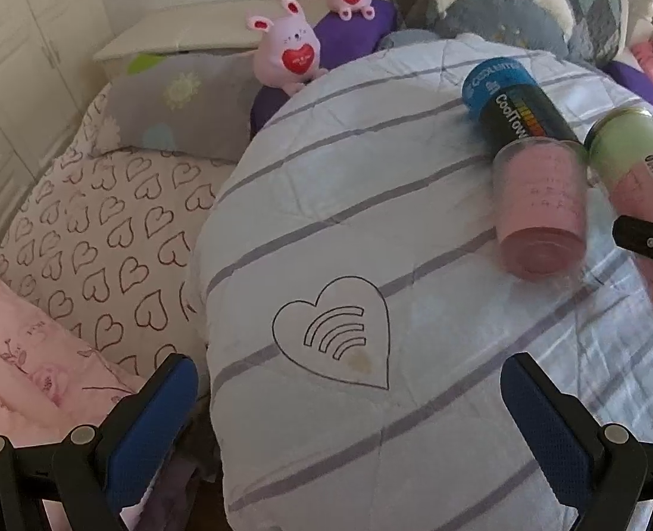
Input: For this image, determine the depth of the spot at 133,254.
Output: Looks like 77.5 cm.
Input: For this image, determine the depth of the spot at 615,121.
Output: Looks like 17.0 cm.
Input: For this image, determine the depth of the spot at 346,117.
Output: Looks like 29.2 cm.
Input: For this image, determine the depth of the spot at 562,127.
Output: Looks like 19.4 cm.
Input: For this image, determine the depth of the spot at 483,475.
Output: Looks like 14.9 cm.
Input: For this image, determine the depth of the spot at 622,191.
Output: Looks like 16.6 cm.
